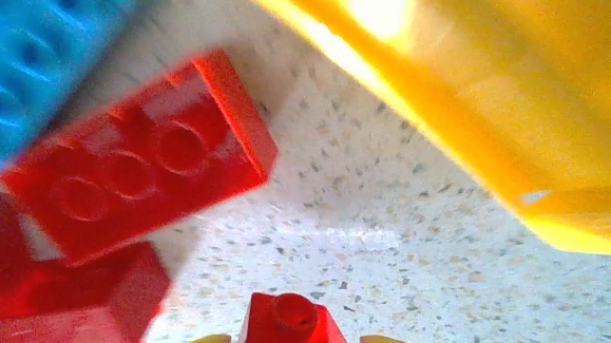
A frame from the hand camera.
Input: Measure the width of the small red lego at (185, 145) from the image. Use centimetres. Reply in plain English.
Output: The small red lego at (185, 145) measures 3.0 cm across.
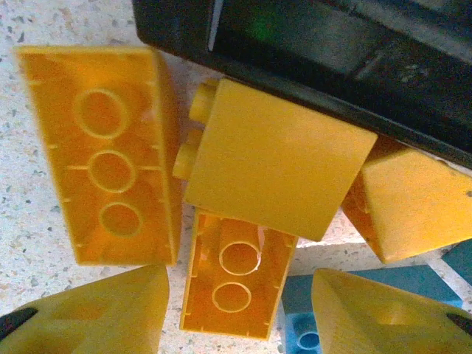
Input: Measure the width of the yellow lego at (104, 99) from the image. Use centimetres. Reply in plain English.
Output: The yellow lego at (104, 99) measures 3.6 cm across.
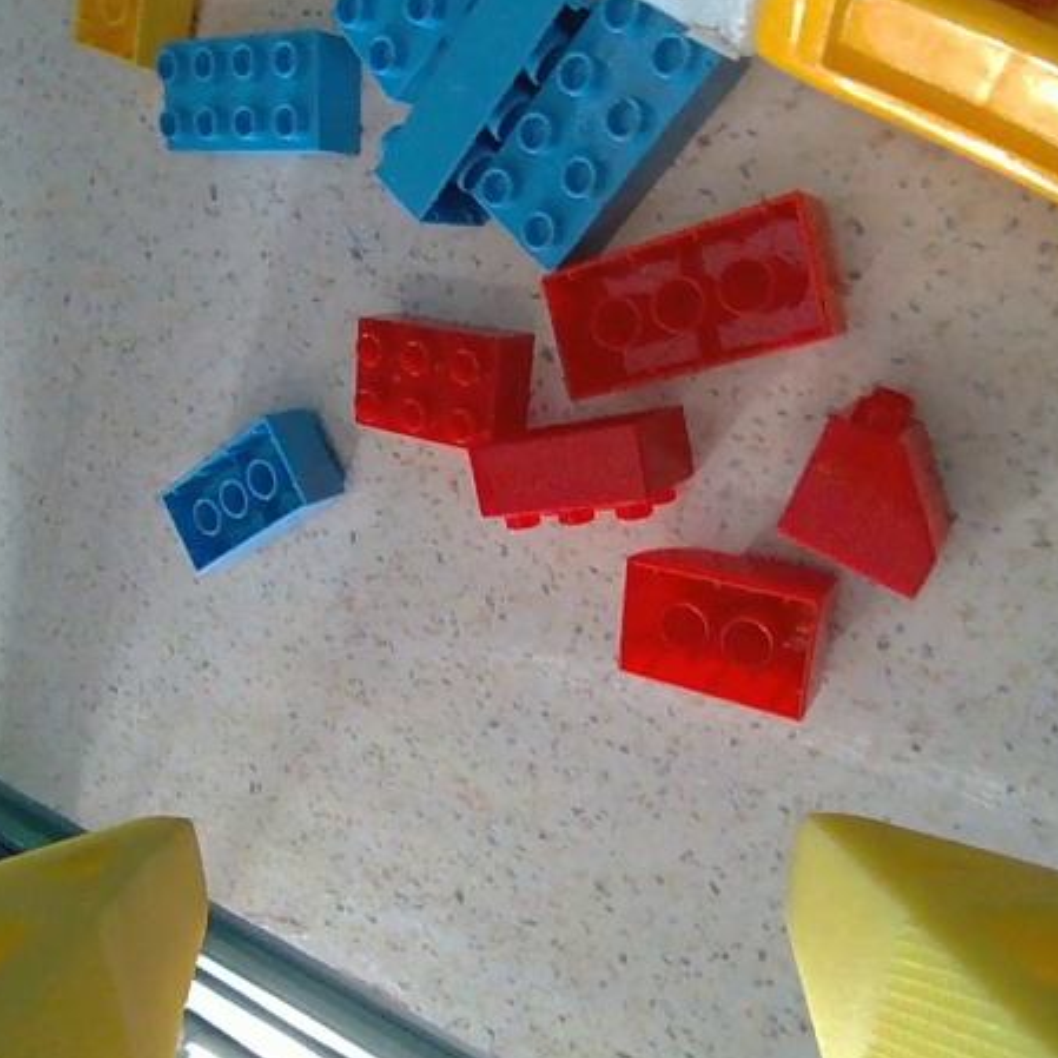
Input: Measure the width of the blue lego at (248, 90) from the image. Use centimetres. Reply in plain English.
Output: The blue lego at (248, 90) measures 3.2 cm across.
